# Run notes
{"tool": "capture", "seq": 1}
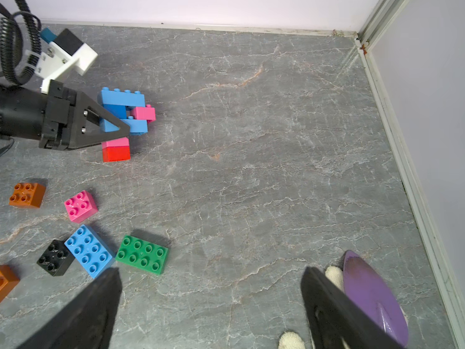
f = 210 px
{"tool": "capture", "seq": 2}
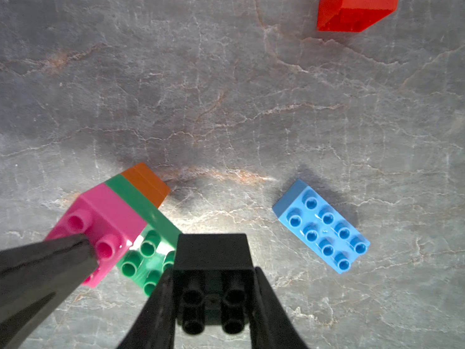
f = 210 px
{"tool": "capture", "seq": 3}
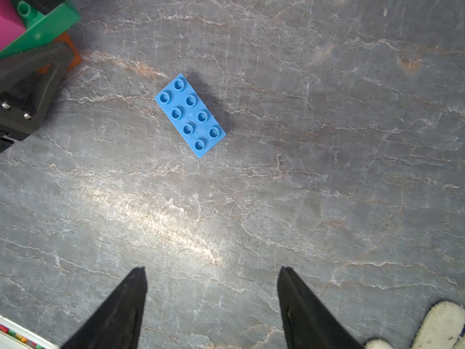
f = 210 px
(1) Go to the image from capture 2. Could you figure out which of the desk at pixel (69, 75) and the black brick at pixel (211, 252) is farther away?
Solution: desk
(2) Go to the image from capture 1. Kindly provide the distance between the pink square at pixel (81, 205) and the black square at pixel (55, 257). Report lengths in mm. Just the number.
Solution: 67
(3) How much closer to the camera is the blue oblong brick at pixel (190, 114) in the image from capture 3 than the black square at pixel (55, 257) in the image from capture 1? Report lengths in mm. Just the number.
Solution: 97
